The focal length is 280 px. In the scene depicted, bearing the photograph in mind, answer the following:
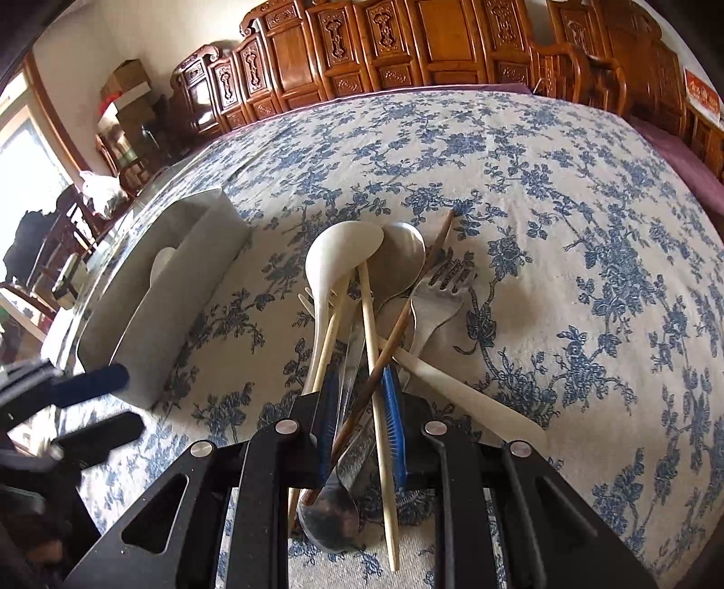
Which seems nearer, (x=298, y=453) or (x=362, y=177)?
(x=298, y=453)

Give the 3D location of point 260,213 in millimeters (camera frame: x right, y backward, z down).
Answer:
(-108, -275, -99)

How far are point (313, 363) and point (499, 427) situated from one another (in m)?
0.097

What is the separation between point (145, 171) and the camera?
1.218 metres

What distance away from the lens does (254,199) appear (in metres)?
0.303

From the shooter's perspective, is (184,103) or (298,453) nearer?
(298,453)

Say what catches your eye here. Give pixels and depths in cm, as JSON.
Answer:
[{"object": "brown chopstick", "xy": [407, 308], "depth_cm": 14.4}, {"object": "white ladle spoon", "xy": [340, 254], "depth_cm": 15.7}, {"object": "metal spoon", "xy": [403, 254], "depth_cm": 16.7}, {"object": "metal fork", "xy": [446, 281], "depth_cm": 15.4}]

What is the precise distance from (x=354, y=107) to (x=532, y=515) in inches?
23.28

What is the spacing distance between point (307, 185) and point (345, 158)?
61mm

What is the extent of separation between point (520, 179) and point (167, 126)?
82.09 inches

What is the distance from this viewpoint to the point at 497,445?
0.106 meters

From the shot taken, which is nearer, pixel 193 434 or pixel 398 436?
pixel 398 436

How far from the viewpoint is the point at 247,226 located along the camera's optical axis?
0.249 meters

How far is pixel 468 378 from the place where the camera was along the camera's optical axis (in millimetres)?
128

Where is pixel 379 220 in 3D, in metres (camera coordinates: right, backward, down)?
(0.015, -0.212, -0.067)

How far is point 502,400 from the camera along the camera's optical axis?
0.383ft

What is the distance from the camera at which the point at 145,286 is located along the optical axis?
24.7 cm

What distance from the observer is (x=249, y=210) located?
0.288 meters
